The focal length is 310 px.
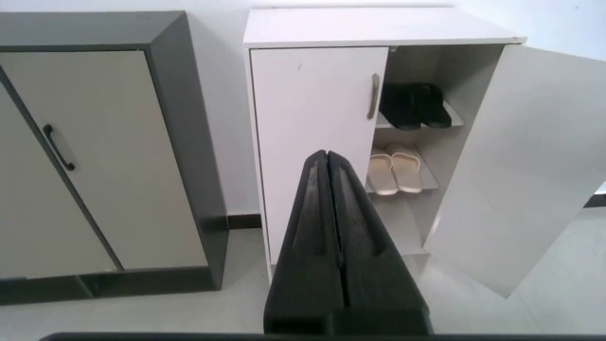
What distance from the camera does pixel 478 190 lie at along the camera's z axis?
0.72 m

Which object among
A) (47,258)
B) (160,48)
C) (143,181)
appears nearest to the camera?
(160,48)

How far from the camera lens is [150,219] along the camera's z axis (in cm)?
74.6

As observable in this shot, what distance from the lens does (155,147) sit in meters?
0.62

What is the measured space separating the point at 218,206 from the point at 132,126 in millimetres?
449

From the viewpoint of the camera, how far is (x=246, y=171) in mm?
1021

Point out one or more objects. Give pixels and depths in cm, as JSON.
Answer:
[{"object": "white cabinet", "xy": [317, 142], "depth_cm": 64.1}]

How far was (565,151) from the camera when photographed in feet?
1.87

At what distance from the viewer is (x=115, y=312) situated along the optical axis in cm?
93.6

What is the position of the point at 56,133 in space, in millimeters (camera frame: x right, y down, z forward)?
(-456, -77, 591)

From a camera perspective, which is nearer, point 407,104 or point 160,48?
point 160,48

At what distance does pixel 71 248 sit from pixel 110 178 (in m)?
0.29

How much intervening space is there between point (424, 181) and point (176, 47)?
0.69 meters

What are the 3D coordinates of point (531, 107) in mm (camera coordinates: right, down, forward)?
(428, -123, 573)

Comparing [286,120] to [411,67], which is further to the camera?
[411,67]

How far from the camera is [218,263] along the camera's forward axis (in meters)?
0.96

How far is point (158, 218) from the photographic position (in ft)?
2.44

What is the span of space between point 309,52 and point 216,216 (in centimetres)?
60.4
